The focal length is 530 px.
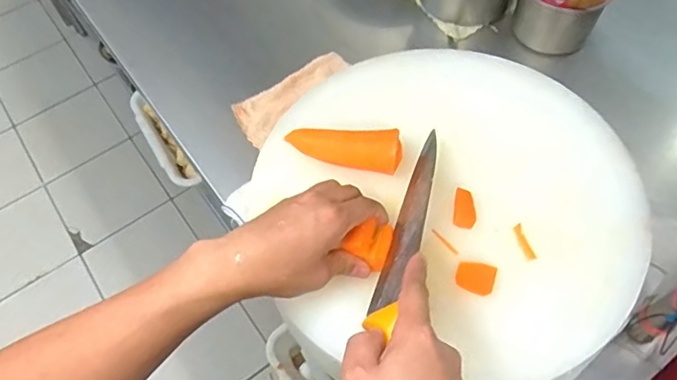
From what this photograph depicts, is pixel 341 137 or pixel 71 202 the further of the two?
pixel 71 202

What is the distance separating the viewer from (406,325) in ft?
1.084

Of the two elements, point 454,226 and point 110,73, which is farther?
point 110,73

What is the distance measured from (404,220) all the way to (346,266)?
0.208ft

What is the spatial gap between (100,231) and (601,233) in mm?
1479

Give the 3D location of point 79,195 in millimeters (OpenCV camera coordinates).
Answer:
(-815, 16, 1663)

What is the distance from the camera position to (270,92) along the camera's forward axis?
694 mm

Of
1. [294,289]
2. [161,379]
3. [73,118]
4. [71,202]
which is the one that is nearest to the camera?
[294,289]

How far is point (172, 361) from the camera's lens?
52.17 inches

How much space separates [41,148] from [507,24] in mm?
1600

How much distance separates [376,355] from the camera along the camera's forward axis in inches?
12.75

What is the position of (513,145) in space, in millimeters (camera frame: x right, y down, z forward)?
(167, -43, 503)

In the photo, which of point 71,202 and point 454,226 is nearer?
point 454,226

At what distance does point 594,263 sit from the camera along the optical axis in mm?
446

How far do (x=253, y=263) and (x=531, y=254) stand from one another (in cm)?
24.4

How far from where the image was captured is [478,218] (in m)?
0.480

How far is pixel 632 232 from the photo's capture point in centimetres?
45.1

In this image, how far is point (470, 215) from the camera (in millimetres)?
482

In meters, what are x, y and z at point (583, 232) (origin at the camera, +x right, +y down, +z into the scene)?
(0.213, 0.037, 0.459)

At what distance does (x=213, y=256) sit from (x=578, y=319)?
0.298 m

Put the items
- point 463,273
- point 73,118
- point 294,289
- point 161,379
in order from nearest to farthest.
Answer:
1. point 294,289
2. point 463,273
3. point 161,379
4. point 73,118

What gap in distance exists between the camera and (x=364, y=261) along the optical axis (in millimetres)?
440

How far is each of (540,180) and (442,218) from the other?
3.81 inches
